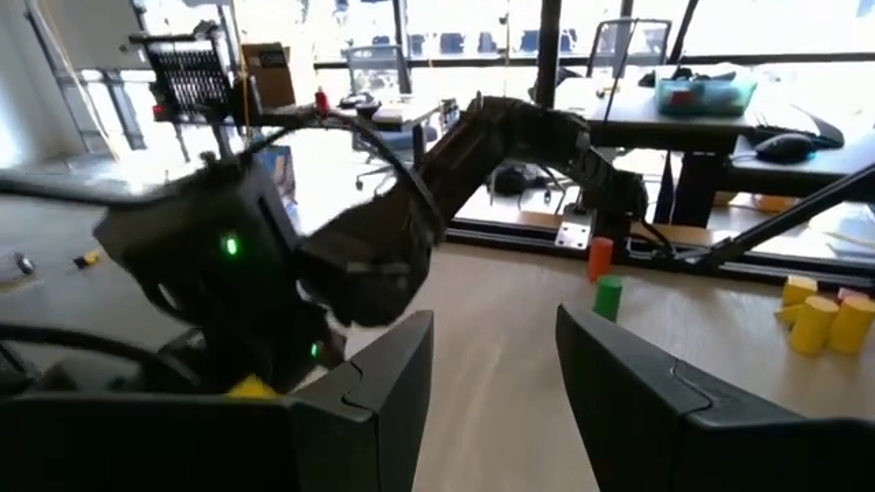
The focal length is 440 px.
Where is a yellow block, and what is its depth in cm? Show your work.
Pixel: (810, 335)
Opposite edges: (803, 353), (821, 298)
Apparent span = sqrt((821 - 803)^2 + (353 - 298)^2) = 58 px
Actual span: about 6.7 cm
Distance = focal length * actual span / apparent span = 440 * 6.7 / 58 = 50.8 cm
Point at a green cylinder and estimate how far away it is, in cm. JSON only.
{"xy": [609, 289], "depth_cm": 54.3}
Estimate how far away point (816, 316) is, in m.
0.491
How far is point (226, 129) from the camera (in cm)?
269.2
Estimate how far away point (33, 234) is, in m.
2.916
